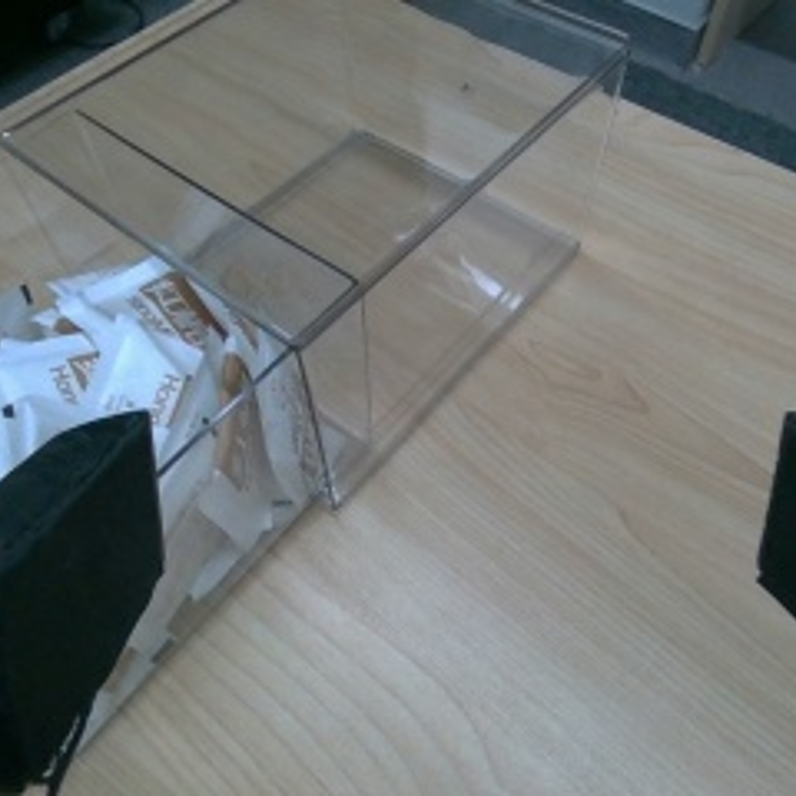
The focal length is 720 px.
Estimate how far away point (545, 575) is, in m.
0.28
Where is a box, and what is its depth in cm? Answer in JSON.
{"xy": [333, 157], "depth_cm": 40.8}
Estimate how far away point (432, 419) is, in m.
0.31
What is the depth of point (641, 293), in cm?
34.9
